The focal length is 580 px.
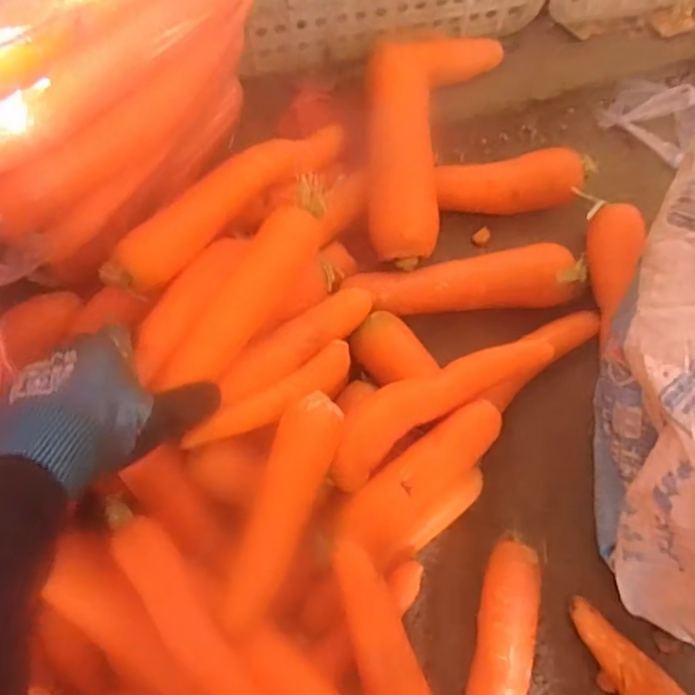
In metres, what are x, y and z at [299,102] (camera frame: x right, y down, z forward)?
(-0.049, -0.247, 0.587)

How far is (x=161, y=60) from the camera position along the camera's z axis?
37.0 cm

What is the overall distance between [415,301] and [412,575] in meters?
0.234

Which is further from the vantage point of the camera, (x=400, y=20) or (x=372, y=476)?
(x=400, y=20)

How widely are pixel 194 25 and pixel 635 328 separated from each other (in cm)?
35.1

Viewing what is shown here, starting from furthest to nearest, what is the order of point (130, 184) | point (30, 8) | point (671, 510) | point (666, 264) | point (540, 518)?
point (540, 518) → point (130, 184) → point (666, 264) → point (671, 510) → point (30, 8)

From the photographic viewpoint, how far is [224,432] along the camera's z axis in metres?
0.427

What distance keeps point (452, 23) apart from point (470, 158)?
13.9 centimetres

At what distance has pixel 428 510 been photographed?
17.83 inches

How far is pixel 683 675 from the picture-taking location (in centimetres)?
48.1

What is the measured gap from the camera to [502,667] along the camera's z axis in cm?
43.4

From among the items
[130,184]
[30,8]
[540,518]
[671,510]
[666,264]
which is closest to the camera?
[30,8]

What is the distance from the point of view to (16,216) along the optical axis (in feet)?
1.334

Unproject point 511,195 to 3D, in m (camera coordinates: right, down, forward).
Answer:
(0.161, -0.149, 0.569)

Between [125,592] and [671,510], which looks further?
[125,592]

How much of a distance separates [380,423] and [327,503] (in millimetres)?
83

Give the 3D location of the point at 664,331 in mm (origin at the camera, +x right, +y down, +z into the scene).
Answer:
(204, -11, 374)

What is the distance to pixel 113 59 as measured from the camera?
34.9 cm

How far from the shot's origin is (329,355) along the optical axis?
46.4cm

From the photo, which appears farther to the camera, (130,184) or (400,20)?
(400,20)

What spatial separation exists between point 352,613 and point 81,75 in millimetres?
388

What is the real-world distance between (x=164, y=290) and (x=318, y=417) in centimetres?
16.3

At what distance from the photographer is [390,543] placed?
1.464 ft
